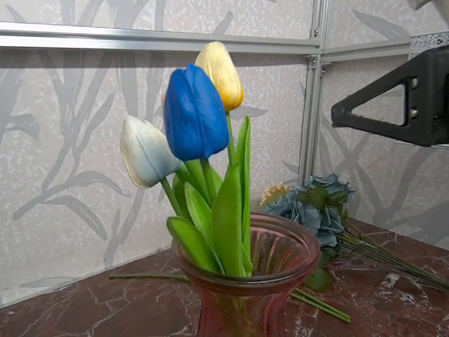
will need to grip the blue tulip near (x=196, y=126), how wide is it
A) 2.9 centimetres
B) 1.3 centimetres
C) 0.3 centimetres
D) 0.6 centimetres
A)

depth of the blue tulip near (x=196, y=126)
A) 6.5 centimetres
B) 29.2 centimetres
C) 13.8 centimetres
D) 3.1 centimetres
C)

